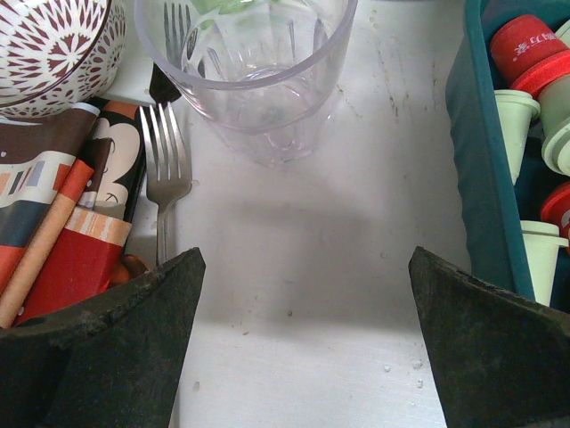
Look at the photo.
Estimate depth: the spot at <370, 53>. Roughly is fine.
about 22 centimeters
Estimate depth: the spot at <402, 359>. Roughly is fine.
about 17 centimeters
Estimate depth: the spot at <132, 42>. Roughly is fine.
about 24 centimeters
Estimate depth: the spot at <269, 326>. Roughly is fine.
about 18 centimeters
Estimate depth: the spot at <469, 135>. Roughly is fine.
about 15 centimeters
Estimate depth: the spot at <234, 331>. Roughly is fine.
about 18 centimeters
